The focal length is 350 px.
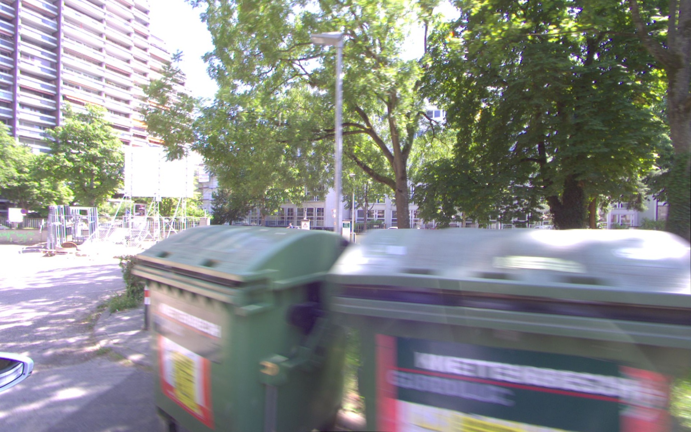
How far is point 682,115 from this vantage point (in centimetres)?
772

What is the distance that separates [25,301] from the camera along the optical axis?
714 cm

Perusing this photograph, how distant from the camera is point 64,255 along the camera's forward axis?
16678 mm

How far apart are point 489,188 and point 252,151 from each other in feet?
34.2

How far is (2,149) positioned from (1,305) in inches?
1467

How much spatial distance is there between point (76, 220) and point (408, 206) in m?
24.3

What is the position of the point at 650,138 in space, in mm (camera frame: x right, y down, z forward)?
(9952, -2623, 11529)

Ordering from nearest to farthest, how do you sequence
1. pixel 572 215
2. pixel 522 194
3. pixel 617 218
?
1. pixel 522 194
2. pixel 572 215
3. pixel 617 218

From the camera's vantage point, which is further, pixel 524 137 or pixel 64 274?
pixel 524 137

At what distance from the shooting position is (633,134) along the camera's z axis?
13368mm

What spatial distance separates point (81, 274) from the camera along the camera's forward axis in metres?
11.3

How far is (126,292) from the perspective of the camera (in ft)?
26.1

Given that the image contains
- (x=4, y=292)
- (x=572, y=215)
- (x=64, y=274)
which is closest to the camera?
(x=4, y=292)

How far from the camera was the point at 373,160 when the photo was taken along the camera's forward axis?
47.4ft

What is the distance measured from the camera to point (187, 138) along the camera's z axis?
865cm

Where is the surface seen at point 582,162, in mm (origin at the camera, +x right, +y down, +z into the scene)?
(9594, -2355, 14347)

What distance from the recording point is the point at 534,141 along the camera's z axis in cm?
1490

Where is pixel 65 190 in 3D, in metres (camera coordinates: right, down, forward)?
(-38.61, -4.24, 48.60)

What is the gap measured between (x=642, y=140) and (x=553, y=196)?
285cm

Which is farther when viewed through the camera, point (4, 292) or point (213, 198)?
point (213, 198)

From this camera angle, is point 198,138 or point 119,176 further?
point 119,176

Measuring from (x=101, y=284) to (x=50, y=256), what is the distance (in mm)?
10935

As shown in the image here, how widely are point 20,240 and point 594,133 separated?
36.1 metres
